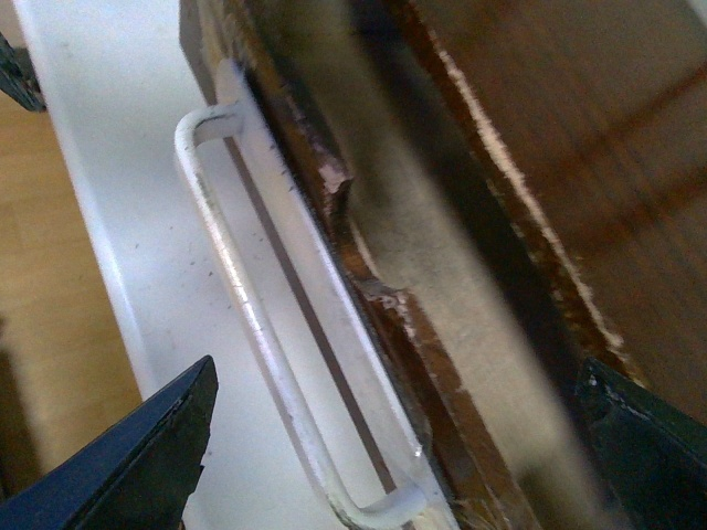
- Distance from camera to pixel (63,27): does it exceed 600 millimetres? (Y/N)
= N
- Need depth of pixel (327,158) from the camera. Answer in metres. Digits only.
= 0.148
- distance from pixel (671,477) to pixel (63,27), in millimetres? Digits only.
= 468
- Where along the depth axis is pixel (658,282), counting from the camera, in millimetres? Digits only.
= 170
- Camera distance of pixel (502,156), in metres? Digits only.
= 0.160
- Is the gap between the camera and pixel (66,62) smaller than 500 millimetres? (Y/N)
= Y
